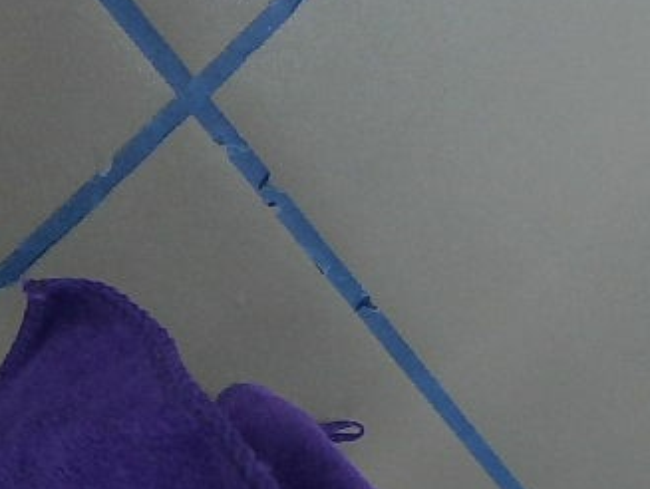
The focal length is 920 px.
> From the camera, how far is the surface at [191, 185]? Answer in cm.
36.9 cm
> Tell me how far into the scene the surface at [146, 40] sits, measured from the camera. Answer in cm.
34.5 cm
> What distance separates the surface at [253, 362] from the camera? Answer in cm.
40.4 cm
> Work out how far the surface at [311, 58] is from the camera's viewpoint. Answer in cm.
38.4 cm
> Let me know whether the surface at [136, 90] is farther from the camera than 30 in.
no
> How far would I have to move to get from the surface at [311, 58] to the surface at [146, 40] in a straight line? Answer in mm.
74 mm
